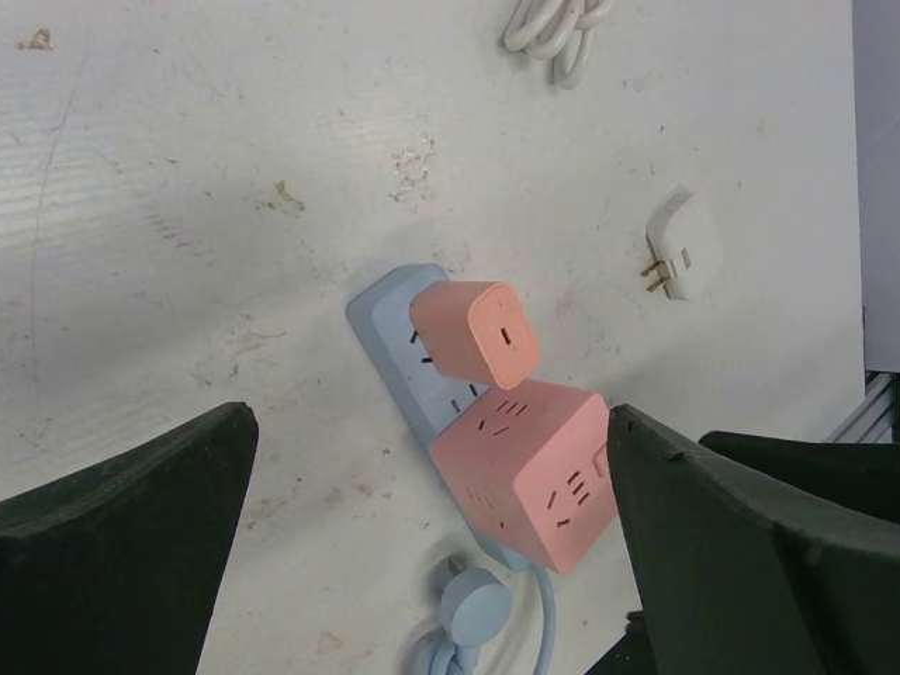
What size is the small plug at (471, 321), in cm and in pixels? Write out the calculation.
True size: about 4.7 cm
Endpoints: (455, 282), (498, 388)
Size in pixels = sqrt((498 - 455)^2 + (388 - 282)^2) = 114 px
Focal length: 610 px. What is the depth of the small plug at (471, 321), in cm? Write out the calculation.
Depth = focal length * true size / size in pixels = 610 * 4.7 / 114 = 25.1 cm
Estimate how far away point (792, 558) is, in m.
0.067
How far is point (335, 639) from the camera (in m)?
0.294
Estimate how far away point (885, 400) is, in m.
0.702
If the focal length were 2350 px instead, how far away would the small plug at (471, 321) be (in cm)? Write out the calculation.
Depth = focal length * true size / size in pixels = 2350 * 4.7 / 114 = 96.9 cm
